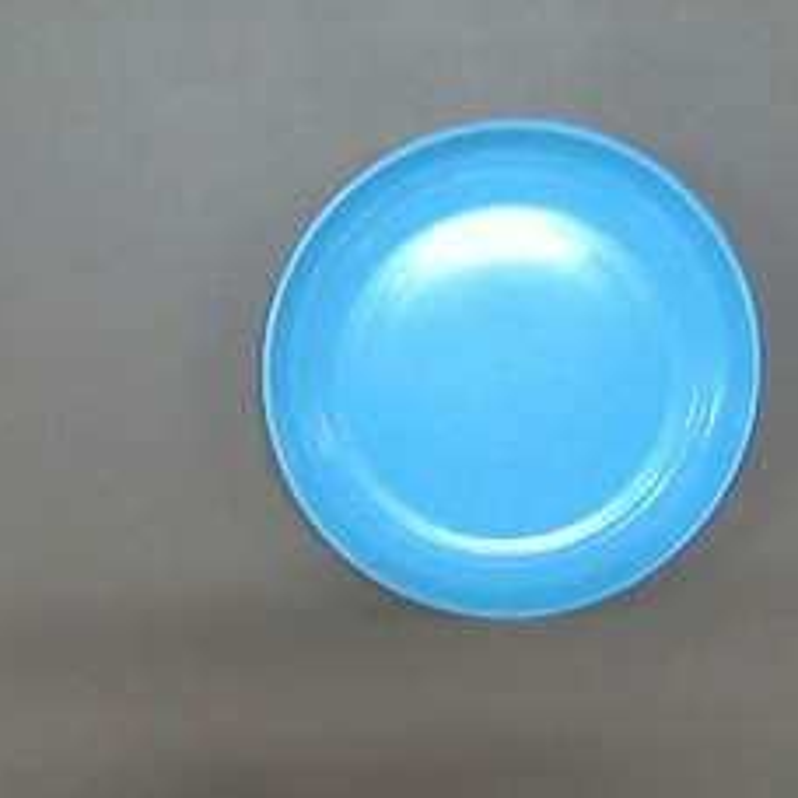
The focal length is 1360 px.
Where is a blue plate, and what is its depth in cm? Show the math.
Pixel: (512, 323)
Edge pixels: (264, 371), (757, 371)
Apparent span = 757 - 264 = 493 px
Real span ≈ 19.6 cm
Depth = focal length * real span / apparent span = 1360 * 19.6 / 493 = 54.1 cm
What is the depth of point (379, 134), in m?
0.548
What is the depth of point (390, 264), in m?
0.550
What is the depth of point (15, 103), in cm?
54.8
